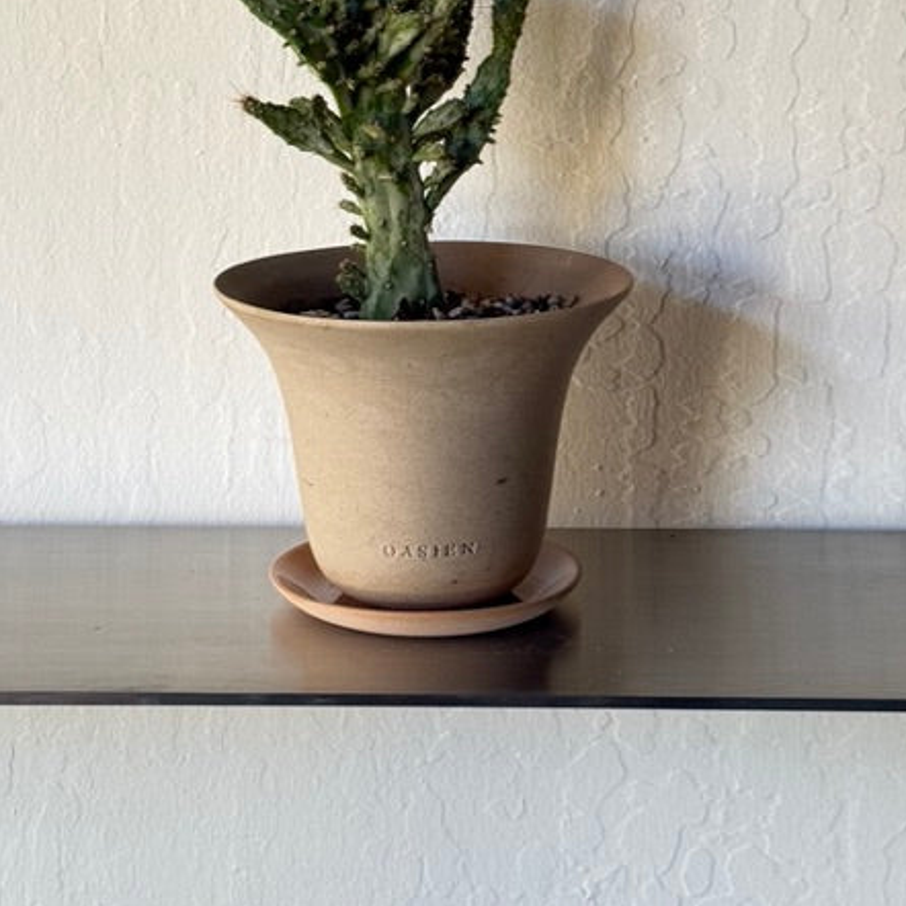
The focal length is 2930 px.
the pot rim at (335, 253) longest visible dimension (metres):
0.164
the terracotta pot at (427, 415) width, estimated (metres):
0.138
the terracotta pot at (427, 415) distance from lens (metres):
1.089
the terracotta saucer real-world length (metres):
0.110
